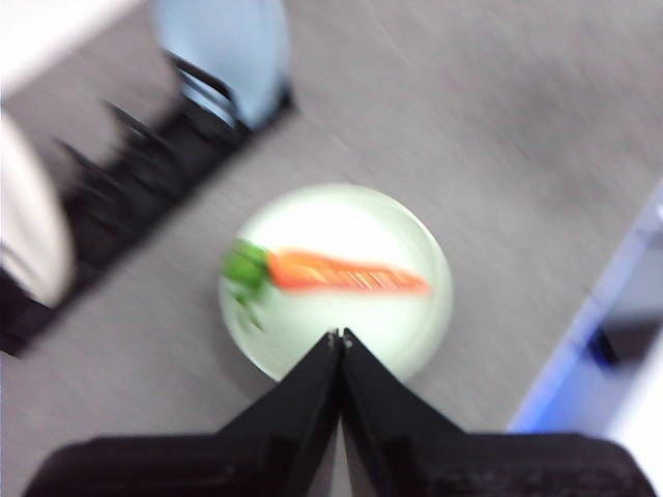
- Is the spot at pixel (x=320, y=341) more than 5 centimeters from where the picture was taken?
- Yes.
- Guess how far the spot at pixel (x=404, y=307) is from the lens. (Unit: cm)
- 42.2 centimeters.
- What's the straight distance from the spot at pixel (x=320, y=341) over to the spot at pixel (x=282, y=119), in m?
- 0.497 meters.
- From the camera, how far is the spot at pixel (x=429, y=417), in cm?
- 8.4 centimeters.
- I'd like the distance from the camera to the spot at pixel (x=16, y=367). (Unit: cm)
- 45.1 centimeters.
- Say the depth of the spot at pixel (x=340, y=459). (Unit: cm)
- 37.5 centimeters.
